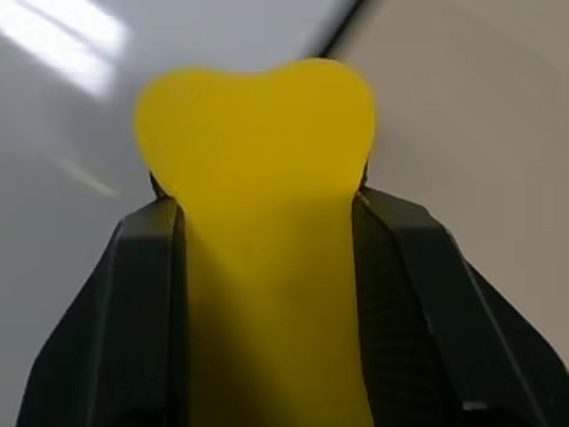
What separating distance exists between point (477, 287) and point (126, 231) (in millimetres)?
40

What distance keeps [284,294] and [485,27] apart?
0.391ft

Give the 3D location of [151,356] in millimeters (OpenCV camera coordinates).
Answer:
(-13, 13, 66)

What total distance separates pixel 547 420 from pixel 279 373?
0.036 m

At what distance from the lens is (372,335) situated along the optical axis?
0.295 feet

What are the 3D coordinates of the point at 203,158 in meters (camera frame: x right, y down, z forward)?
(-0.011, -0.008, 0.097)

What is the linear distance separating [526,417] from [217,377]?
41 millimetres

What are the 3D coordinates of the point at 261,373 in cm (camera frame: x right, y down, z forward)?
(-0.3, 2.1, 9.4)

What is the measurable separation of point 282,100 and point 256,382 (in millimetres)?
40

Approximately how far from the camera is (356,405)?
0.094 m

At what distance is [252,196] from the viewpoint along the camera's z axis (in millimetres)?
98

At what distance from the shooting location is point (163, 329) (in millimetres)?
68

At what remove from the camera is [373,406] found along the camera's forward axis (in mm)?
90

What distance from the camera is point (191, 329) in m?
0.093

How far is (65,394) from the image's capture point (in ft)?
0.212

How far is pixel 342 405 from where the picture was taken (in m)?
0.093

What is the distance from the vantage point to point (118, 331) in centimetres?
6.7
